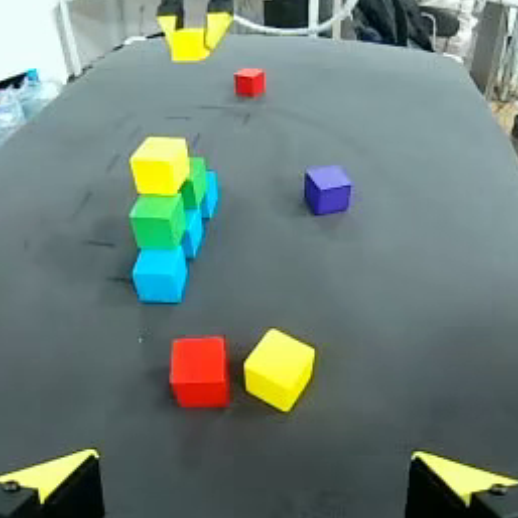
If the true camera distance of the yellow cube near (x=277, y=369) were mistakenly recorded as the distance of the purple cube near (x=325, y=182), would the recorded value for the purple cube near (x=325, y=182) be too low or too high?
Answer:
Too low.
Suppose each object is pasted where the other one was. Is the red cube near (x=200, y=375) now to the right or left of the purple cube near (x=325, y=182)?
Answer:
Right.
If the image were flipped horizontally, which would be further left, the purple cube near (x=325, y=182) or the red cube near (x=200, y=375)?
Answer:
The purple cube.
When handing tools across in bottom-to-top image order, which of the purple cube near (x=325, y=182) or the yellow cube near (x=277, y=369) passes over first?
Answer:
The yellow cube.
To bring the camera into contact with one of the purple cube near (x=325, y=182) or the yellow cube near (x=277, y=369), which needs less travel?
Answer:
The yellow cube.
